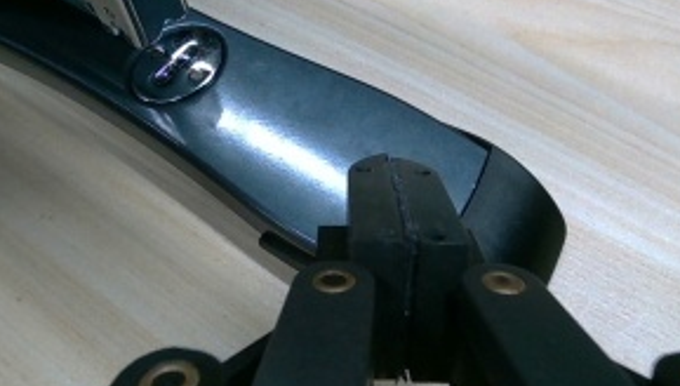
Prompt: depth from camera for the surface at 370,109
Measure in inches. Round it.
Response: Close to 5 inches.

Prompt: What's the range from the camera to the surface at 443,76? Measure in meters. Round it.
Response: Roughly 0.15 meters.

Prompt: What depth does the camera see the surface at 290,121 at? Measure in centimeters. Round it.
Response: The depth is 13 centimeters.

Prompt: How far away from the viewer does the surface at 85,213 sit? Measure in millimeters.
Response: 132 millimeters or so.

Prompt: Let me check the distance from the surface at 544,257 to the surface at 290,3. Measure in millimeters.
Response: Best guess: 113 millimeters.

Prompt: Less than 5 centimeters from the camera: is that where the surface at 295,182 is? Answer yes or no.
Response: no

